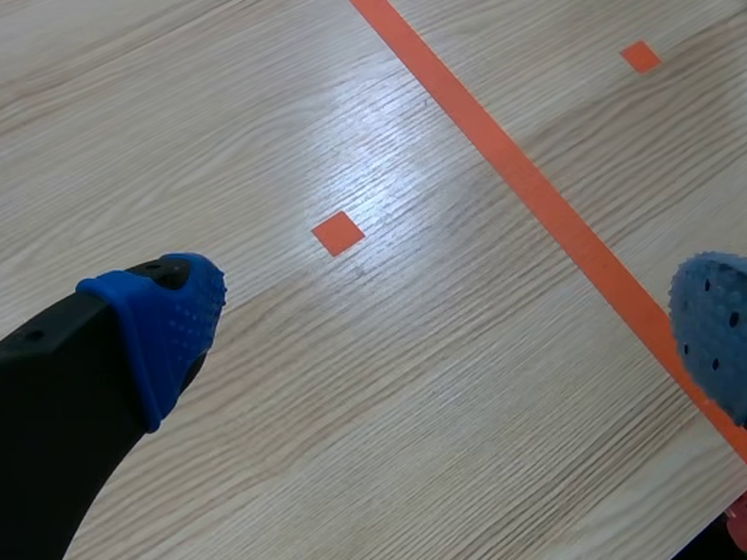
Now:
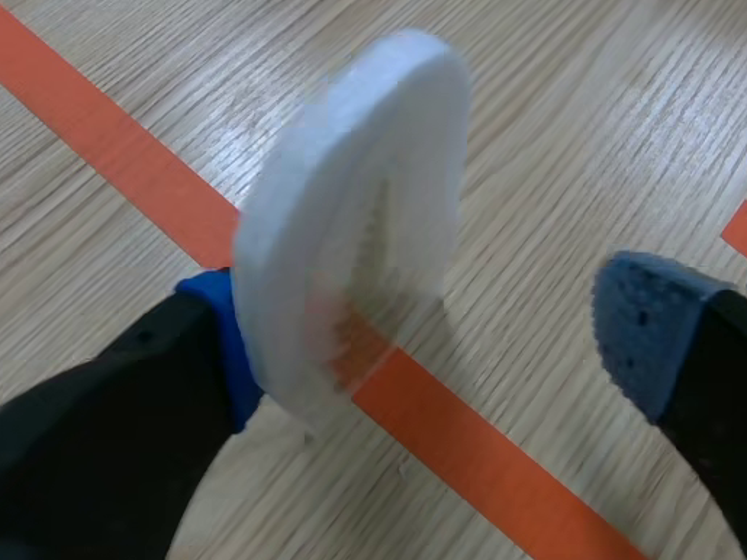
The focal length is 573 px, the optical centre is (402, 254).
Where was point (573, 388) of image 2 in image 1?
[512, 78]
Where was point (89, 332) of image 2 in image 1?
[289, 7]
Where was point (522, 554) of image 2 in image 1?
[464, 134]
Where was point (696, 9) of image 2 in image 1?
out of view
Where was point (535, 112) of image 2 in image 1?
out of view
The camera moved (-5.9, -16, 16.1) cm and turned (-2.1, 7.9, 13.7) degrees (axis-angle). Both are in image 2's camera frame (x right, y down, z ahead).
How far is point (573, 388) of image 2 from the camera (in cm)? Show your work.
Match in image 1: (512, 78)
Lens distortion: small
With the camera's turn undone = (512, 78) rotated by (2.1, -7.9, -13.7) degrees = (386, 45)
Parallax in y = 45 - 388 = -343 px
Pixels from centre = 45 - 254 = -209 px
Depth = (focal length * move down - pixels from centre * move ahead) / parallax = (573 * (-16) - (-209) * 16.1) / (-343) = (-9168 - (-3364.9)) / (-343) = -5803.1 / (-343) = 16.9 cm
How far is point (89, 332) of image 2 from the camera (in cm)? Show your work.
Match in image 1: (289, 7)
Lens distortion: small
With the camera's turn undone = (289, 7) rotated by (2.1, -7.9, -13.7) degrees = (140, 16)
Parallax in y = 16 - 332 = -316 px
Pixels from centre = 16 - 254 = -238 px
Depth = (focal length * move down - pixels from centre * move ahead) / parallax = (573 * (-16) - (-238) * 16.1) / (-316) = (-9168 - (-3831.8)) / (-316) = -5336.2 / (-316) = 16.9 cm
